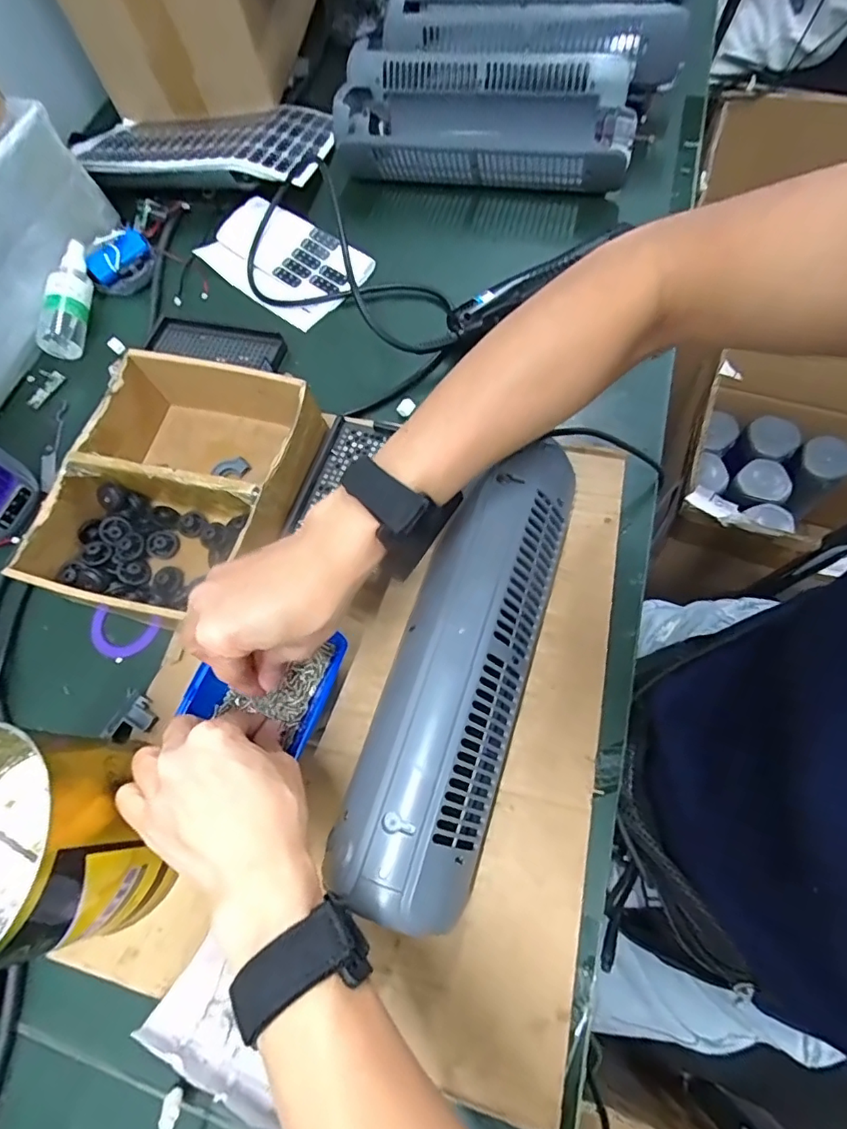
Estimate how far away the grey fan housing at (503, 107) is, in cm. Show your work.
Edges: (333, 108), (636, 126)
Actual span ≈ 32.4 cm
Apparent span = √((636 - 333)² + (126 - 108)²) = 304 px
Focal length ≈ 540 px
Distance from the camera = focal length × actual span / apparent span = 540 × 32.4 / 304 = 57.6 cm
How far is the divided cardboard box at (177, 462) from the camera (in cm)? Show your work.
Edges: (240, 367), (112, 610)
Actual span ≈ 22.2 cm
Apparent span = √((240 - 112)² + (610 - 367)²) = 275 px
Distance from the camera = focal length × actual span / apparent span = 540 × 22.2 / 275 = 43.6 cm
